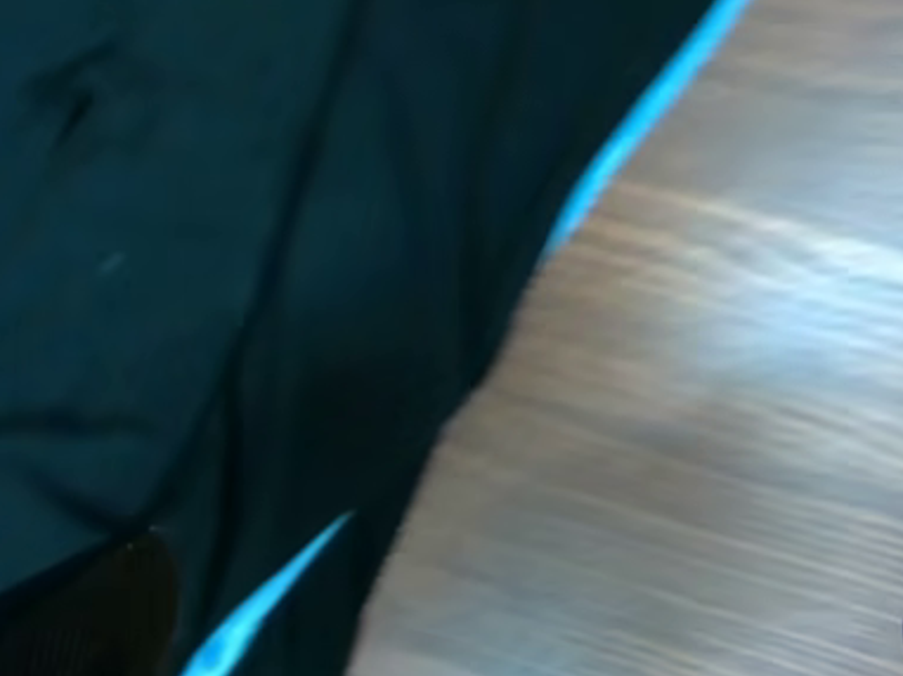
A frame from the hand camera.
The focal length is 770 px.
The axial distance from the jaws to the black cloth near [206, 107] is 6 in.
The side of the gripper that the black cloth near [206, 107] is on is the left.
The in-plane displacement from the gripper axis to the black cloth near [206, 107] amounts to 4 in left and 1 in up.
